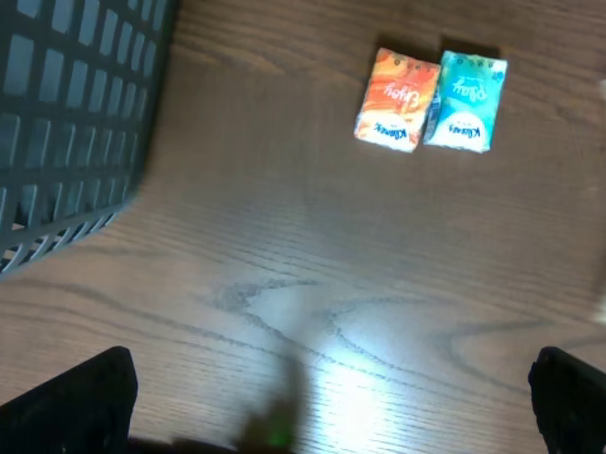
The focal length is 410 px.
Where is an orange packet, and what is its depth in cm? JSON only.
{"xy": [403, 82], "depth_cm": 33.0}
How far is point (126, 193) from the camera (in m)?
0.355
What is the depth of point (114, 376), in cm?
8.9
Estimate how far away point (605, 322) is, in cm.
37.8
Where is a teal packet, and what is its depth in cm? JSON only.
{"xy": [465, 105], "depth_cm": 32.5}
